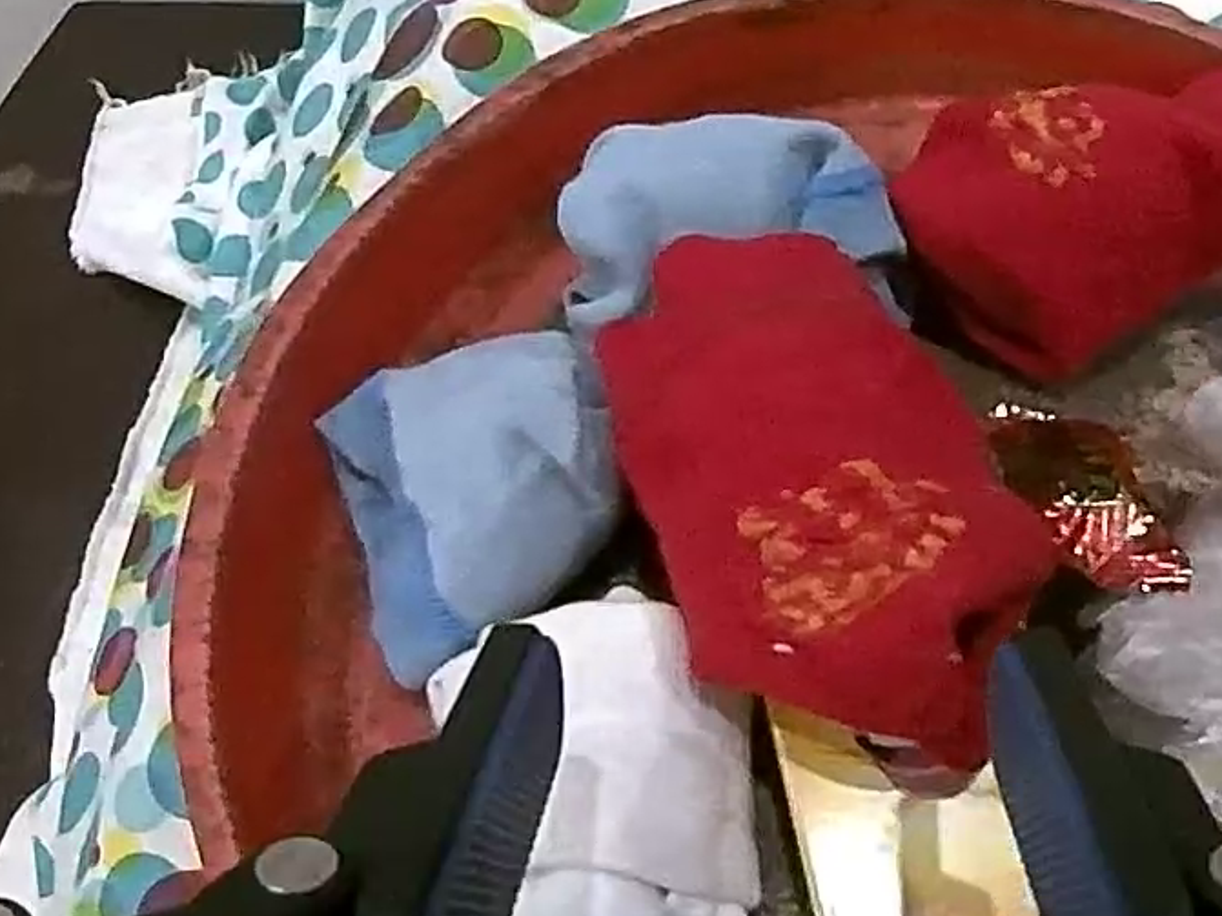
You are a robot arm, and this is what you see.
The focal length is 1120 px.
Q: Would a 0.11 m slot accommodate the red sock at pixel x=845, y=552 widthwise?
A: yes
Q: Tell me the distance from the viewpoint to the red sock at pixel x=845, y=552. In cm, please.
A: 16 cm
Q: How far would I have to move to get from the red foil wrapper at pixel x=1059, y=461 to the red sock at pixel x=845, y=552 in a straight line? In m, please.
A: 0.08 m
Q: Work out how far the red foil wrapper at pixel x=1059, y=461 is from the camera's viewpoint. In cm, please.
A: 22 cm
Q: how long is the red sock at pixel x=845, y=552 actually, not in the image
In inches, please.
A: 4 in
